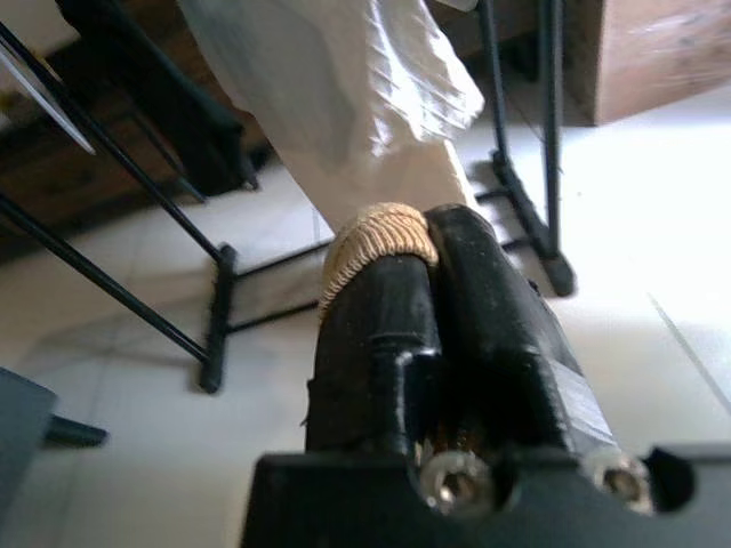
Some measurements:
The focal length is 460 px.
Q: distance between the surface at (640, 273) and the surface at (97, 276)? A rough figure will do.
approx. 87 centimetres
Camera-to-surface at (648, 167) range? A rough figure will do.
approx. 91 centimetres
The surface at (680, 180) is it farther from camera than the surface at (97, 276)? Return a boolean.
true
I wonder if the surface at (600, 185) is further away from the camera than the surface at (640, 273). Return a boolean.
true
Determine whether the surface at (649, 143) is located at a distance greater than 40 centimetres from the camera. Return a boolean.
true
